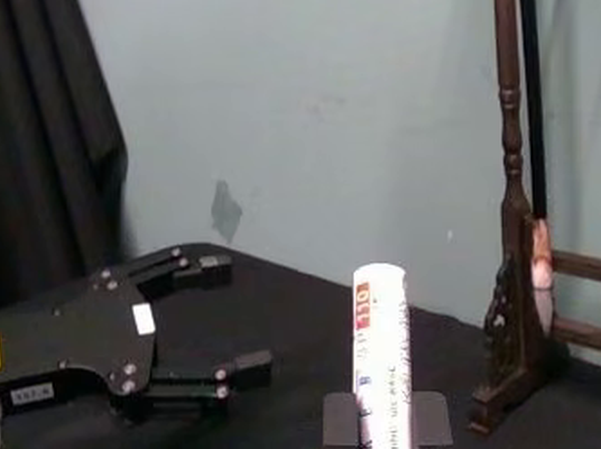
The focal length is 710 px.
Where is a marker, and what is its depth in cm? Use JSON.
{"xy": [381, 368], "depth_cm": 15.9}
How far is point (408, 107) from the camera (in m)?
0.57
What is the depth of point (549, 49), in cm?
46.1
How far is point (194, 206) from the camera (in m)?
0.87
